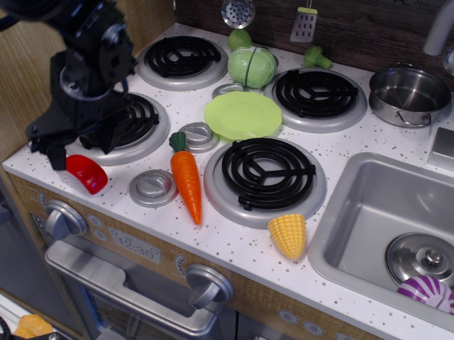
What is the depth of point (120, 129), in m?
0.425
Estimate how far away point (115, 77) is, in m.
0.341
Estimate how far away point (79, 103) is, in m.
0.353
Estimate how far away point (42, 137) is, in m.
0.377
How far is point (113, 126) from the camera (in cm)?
41.3
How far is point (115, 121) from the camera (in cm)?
41.5
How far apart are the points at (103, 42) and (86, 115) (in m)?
0.098
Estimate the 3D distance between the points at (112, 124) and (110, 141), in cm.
2.6
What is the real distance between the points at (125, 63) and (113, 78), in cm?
1.5
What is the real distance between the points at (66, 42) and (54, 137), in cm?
9.2
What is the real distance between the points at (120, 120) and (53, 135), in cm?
6.4
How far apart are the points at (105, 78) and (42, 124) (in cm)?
8.4
